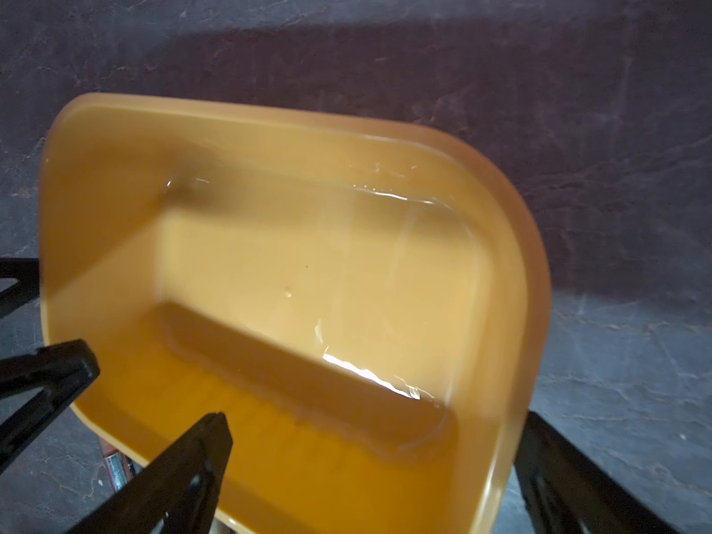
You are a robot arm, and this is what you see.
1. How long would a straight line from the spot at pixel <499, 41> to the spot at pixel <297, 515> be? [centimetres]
22.5
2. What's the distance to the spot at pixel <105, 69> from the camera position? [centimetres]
23.3
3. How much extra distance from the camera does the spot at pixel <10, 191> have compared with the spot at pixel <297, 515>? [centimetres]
16.2
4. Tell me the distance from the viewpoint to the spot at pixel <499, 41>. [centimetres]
13.1
